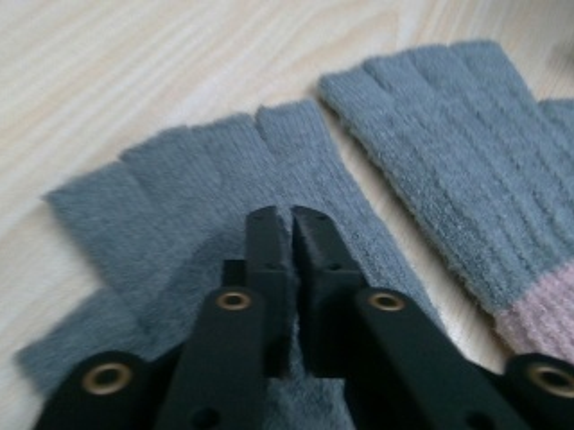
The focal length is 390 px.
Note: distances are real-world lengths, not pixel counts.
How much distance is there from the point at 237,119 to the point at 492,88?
0.110m

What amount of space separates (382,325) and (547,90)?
0.176m

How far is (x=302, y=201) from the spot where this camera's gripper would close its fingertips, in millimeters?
14

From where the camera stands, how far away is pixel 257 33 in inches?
6.52

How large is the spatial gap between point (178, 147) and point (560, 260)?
121 mm

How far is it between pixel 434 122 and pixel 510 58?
74mm

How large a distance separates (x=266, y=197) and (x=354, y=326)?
55mm

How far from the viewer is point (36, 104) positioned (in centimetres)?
12.9

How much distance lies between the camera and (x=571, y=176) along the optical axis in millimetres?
148

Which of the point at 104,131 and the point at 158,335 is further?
the point at 104,131

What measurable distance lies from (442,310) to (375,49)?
0.117 m

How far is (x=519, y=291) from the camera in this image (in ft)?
0.365

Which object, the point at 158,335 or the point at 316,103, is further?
the point at 316,103

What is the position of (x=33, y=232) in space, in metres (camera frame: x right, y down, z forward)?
(-0.077, 0.005, 0.111)

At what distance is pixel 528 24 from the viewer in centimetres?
20.7

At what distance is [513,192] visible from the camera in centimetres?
13.5

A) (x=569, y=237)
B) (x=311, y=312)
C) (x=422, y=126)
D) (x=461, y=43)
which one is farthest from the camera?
(x=461, y=43)

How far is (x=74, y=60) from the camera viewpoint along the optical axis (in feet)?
0.459

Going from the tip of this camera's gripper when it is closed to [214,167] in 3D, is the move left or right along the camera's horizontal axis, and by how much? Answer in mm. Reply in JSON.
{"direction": "left", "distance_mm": 21}

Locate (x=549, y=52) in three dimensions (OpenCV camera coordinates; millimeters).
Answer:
(127, -79, 200)

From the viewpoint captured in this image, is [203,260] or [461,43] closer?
[203,260]

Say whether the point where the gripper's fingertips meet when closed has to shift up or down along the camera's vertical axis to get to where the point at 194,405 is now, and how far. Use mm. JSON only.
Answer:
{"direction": "down", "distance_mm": 17}

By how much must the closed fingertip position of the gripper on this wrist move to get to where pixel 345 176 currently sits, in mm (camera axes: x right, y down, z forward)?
(20, -21, 21)

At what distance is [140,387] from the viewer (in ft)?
0.175

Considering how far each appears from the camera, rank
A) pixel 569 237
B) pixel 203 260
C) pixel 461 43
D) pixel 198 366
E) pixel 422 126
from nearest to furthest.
pixel 198 366 → pixel 203 260 → pixel 569 237 → pixel 422 126 → pixel 461 43

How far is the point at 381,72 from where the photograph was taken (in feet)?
0.530

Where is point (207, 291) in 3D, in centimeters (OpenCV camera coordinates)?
(-2.0, 1.9, 9.6)
